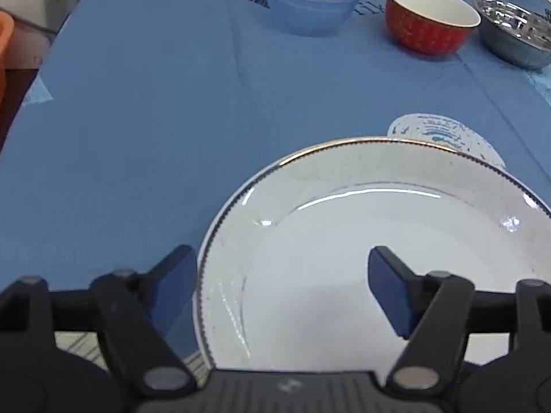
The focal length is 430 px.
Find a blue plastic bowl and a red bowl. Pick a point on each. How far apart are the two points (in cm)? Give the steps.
Blue plastic bowl: pixel (316, 9), depth ~ 39.2 cm
Red bowl: pixel (430, 22), depth ~ 38.6 cm
Gap in the image plane ~ 11.2 cm
Depth gap = 39.2 - 38.6 = 0.6 cm
Straight-line distance = sqrt(gap in the image plane**2 + depth gap**2) = sqrt(11.2**2 + 0.6**2) = 11.2 cm
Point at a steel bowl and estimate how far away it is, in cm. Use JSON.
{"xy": [523, 43], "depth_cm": 42.7}
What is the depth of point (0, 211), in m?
0.212
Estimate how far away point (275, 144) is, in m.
0.295
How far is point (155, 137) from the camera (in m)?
0.281
